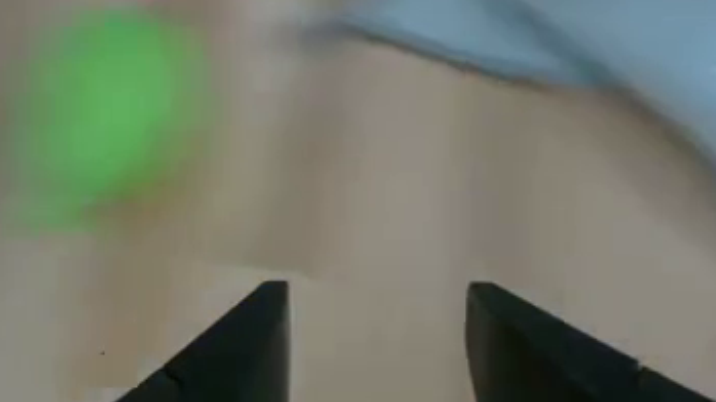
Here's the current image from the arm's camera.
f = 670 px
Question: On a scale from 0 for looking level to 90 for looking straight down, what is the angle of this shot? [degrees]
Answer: 71 degrees.

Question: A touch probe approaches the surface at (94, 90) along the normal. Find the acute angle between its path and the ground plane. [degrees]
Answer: 63 degrees.

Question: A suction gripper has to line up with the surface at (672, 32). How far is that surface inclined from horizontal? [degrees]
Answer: 8 degrees.

